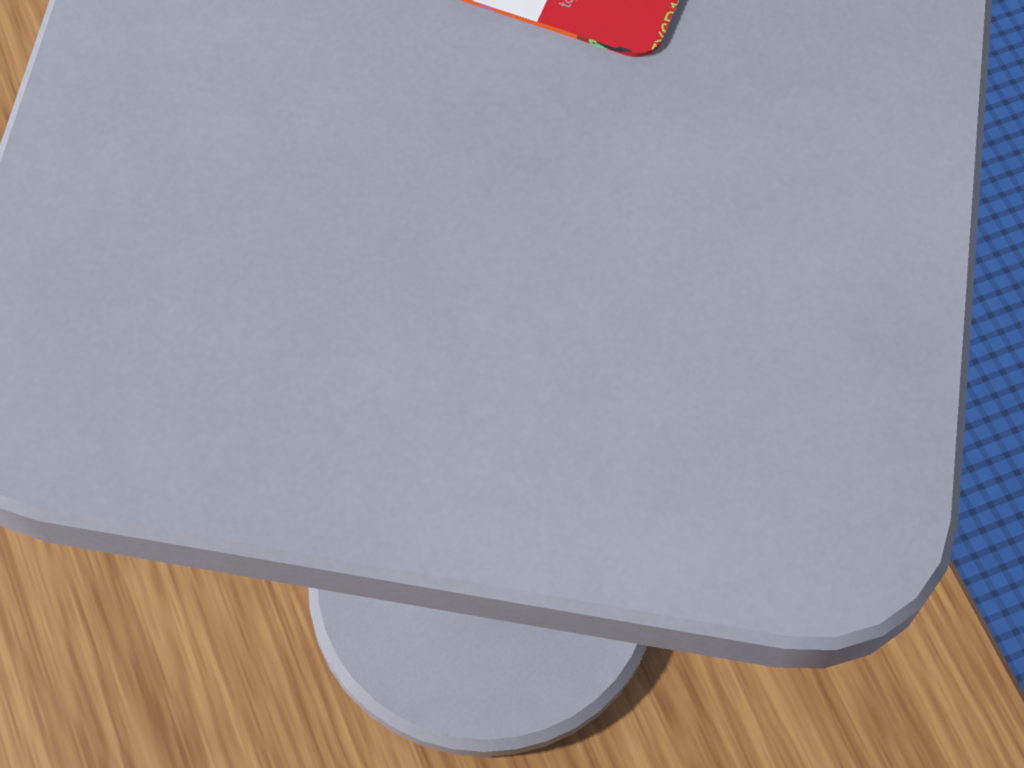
the point at [741, 523] camera range:
7.5 in
nearer item, the point at [518, 734] vs the point at [481, 425]:
the point at [481, 425]
farther-by the point at [473, 733] vs the point at [767, 191]:
7.1 in
the point at [51, 450] range from camera:
7.5 in
the point at [839, 284] range from camera:
8.0 in
the point at [767, 191] distance from the point at [741, 523]:
1.6 in
